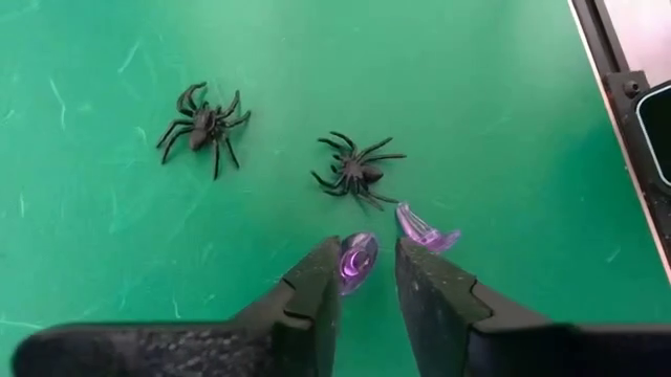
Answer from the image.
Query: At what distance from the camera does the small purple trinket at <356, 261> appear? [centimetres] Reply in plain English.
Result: Looking through the camera, the small purple trinket at <356, 261> is about 11.7 centimetres away.
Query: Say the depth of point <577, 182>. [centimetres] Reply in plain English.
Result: The camera depth at point <577, 182> is 14.6 centimetres.
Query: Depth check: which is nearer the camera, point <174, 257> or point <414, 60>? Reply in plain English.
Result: Depth-wise, of point <174, 257> and point <414, 60>, the nearer is point <174, 257>.
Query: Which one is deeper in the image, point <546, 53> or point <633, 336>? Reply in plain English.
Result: Between point <633, 336> and point <546, 53>, the object deeper in the scene is point <546, 53>.
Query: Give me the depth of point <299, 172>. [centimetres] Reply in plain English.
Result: Relative to the camera, point <299, 172> sits at a depth of 12.2 centimetres.
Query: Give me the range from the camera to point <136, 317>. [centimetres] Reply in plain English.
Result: From the lens, point <136, 317> is about 10.3 centimetres away.
